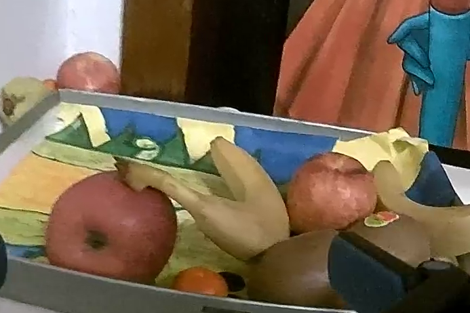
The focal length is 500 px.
- grip width for the large red apple: 6.6 cm.
- the pale fruit depth: 44.8 cm.
- true distance the pale fruit near (21, 101) to the large red apple near (112, 230): 23.9 cm.
- the brown kiwi depth (from camera): 24.0 cm.
